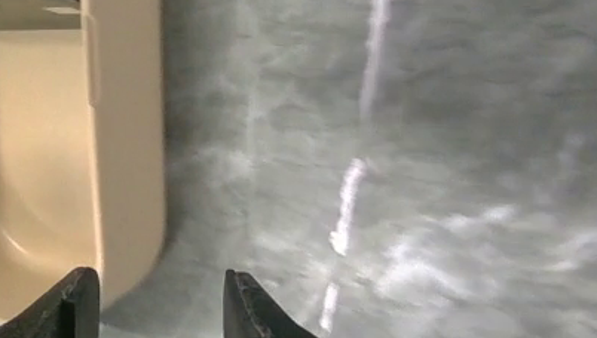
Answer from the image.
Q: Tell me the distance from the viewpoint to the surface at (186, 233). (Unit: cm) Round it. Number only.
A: 23
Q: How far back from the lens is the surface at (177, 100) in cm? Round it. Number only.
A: 22
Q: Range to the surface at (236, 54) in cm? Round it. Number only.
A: 21
